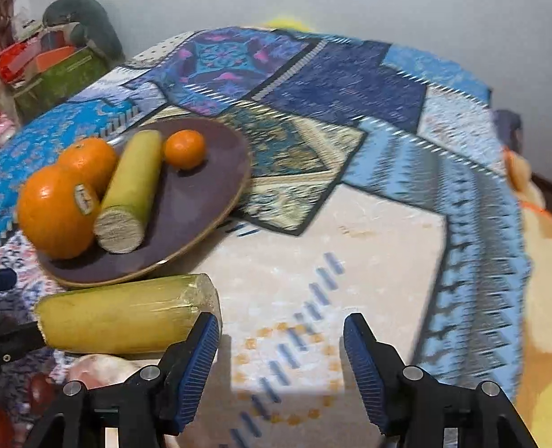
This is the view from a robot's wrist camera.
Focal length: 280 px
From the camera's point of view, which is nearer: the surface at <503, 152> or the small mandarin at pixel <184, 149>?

the small mandarin at pixel <184, 149>

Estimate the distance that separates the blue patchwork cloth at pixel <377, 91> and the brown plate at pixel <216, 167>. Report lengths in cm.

about 26.2 centimetres

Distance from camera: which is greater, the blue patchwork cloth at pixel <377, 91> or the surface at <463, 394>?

the blue patchwork cloth at pixel <377, 91>

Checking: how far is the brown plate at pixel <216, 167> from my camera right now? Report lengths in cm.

about 21.1 centimetres

